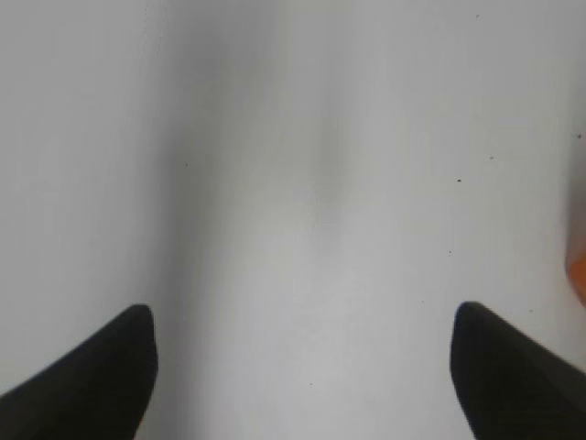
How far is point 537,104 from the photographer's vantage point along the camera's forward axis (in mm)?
325

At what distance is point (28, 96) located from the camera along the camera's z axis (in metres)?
0.340

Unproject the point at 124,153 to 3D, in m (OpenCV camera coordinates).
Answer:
(-0.127, -0.039, 0.339)

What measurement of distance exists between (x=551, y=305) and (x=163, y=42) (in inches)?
13.51

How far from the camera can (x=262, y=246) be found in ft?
1.109

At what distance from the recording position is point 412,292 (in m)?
0.335

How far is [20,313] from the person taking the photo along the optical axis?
1.140ft

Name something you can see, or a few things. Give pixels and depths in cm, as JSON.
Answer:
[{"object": "bottle", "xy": [579, 266], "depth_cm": 32.4}]

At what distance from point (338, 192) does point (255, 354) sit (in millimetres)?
137

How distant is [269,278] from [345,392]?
103 mm

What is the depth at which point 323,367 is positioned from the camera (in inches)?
13.39

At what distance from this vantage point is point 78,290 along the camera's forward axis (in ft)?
1.132

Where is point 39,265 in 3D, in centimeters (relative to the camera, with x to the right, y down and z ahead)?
(-19.2, 4.6, 34.5)

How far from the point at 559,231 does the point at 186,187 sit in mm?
275

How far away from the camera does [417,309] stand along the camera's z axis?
13.20 inches
